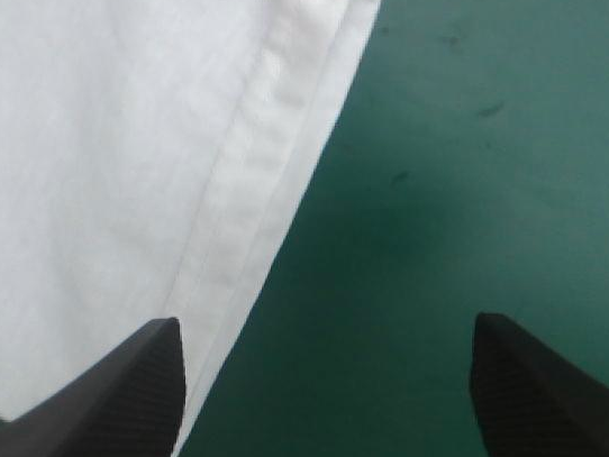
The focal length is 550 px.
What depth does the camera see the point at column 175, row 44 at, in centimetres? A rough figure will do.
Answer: Roughly 16 centimetres
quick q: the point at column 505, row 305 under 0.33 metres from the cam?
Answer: Yes
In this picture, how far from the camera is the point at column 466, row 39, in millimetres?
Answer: Roughly 157 millimetres
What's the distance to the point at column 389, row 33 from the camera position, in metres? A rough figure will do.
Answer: Roughly 0.16 metres
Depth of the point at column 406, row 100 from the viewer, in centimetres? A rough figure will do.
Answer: Roughly 16 centimetres
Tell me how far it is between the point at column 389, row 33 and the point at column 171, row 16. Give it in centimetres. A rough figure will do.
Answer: Roughly 6 centimetres
